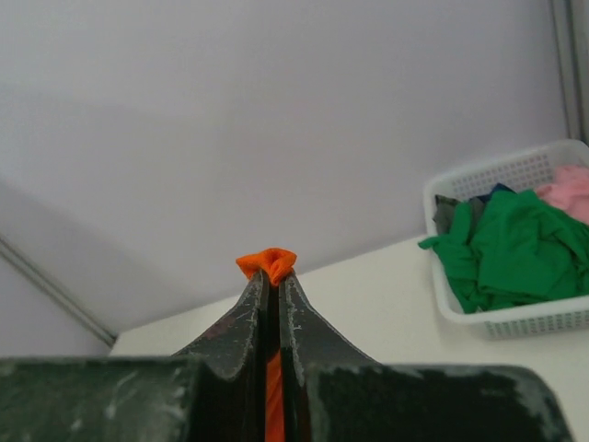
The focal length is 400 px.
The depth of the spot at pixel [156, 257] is 95.4 centimeters.
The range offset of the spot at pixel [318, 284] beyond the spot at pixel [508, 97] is 18.5 centimeters.
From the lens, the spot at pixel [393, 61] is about 66.1 centimeters away.
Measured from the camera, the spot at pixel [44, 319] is 99.4 centimeters away.
